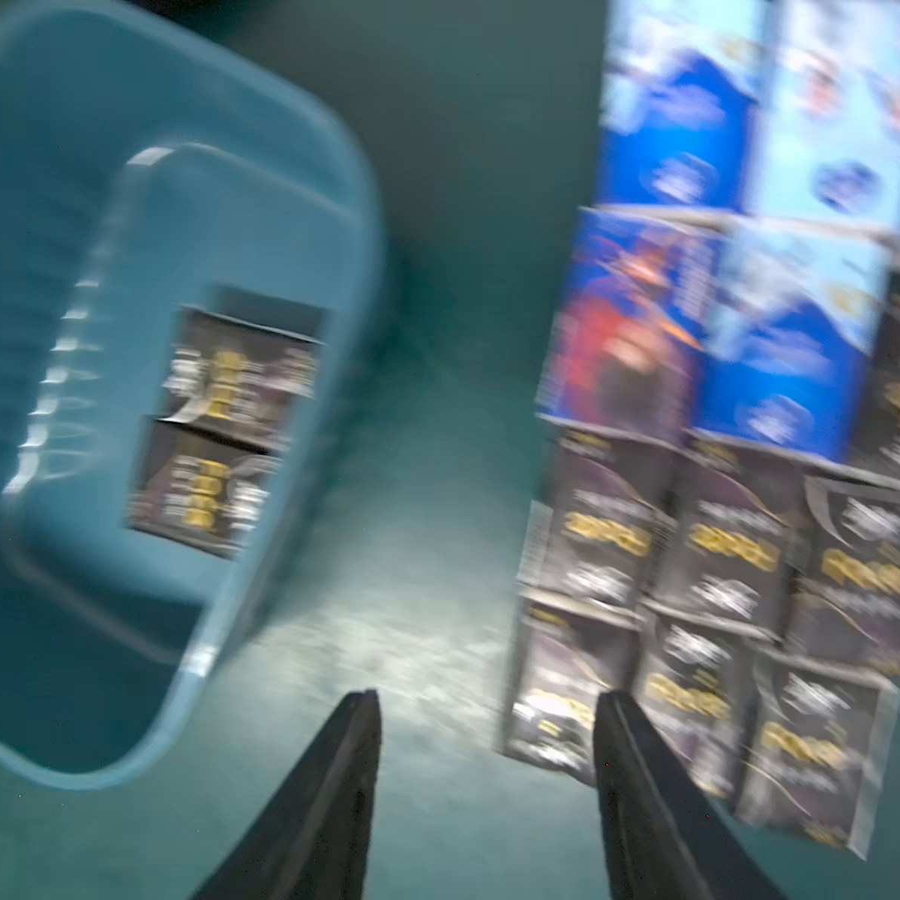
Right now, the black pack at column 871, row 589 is 180 mm from the gripper tips.
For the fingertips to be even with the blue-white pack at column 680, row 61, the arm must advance 160 mm.
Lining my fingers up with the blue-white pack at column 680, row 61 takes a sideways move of 78 mm right.
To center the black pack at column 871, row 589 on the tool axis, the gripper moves 153 mm right and 41 mm down.
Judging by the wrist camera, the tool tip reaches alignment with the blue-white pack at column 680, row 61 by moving up.
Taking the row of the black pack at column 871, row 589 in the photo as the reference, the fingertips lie below it.
